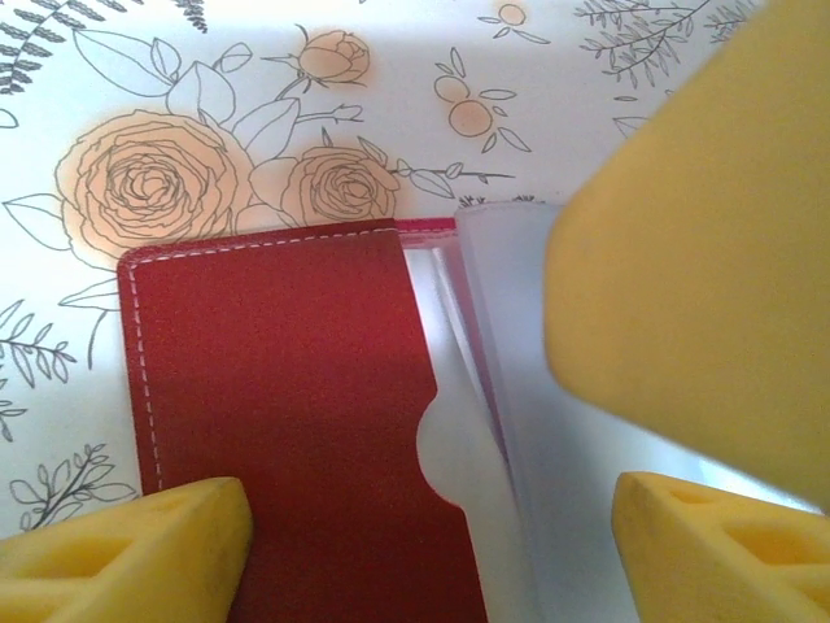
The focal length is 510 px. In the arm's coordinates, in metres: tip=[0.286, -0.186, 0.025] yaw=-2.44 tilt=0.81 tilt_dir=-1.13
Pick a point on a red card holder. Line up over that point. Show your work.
Red card holder: pixel (280, 369)
Spot straight below the gripper: (415, 496)
Error right in the image ~ -0.028 m
Error up in the image ~ 0.025 m
Image right, in the arm's axes = (cos(yaw), sin(yaw)) = (cos(-2.44), sin(-2.44)) = (-0.764, -0.645)
Image up, in the arm's axes = (-sin(yaw), cos(yaw)) = (0.645, -0.764)
Move = error right * image right + error up * image up = -0.028 * (-0.764, -0.645) + 0.025 * (0.645, -0.764) = (0.038, -0.001) m
Goal = tip + move = (0.286, -0.186) + (0.038, -0.001) = (0.324, -0.187) m
Distance to move = sqrt(0.038**2 + (-0.001)**2) = 0.038 m
Already lined up (within 0.02 m)? 0.038 >= 0.02, so no
